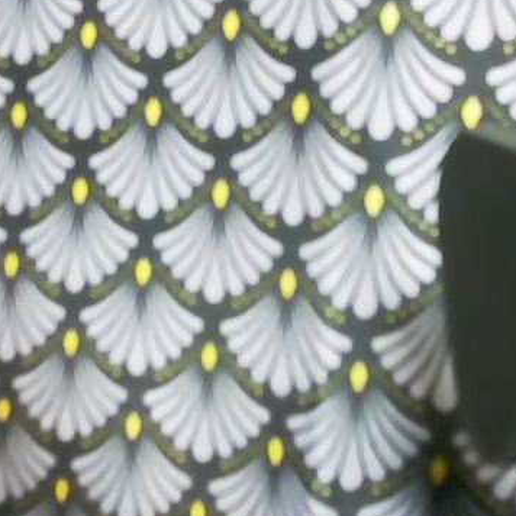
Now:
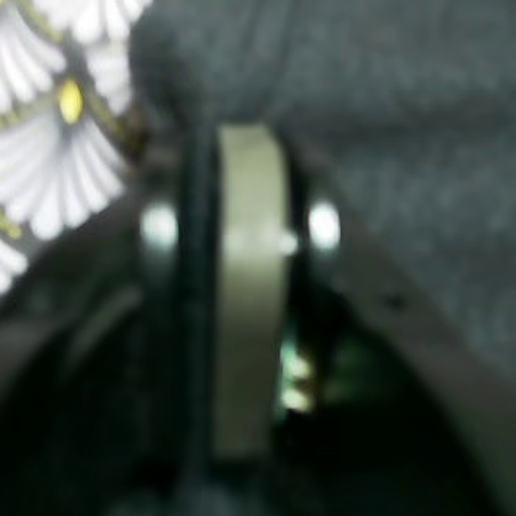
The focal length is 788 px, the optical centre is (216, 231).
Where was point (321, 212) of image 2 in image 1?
moved
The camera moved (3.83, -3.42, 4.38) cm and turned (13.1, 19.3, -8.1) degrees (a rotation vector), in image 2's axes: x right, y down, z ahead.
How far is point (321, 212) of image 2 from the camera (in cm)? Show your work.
Match in image 1: it moved, so can't triangulate
Estimated depth ≈ 9.8 cm
